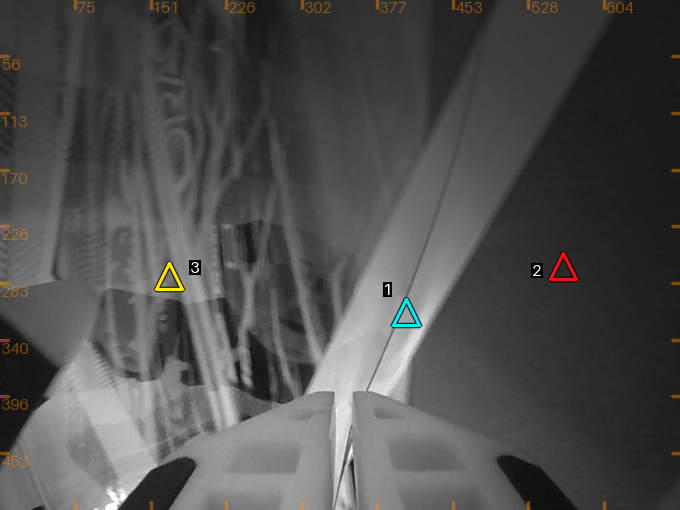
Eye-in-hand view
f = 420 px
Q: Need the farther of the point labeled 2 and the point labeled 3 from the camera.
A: the point labeled 3
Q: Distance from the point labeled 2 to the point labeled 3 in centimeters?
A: 17.0 cm
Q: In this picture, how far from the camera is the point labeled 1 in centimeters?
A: 11.6 cm
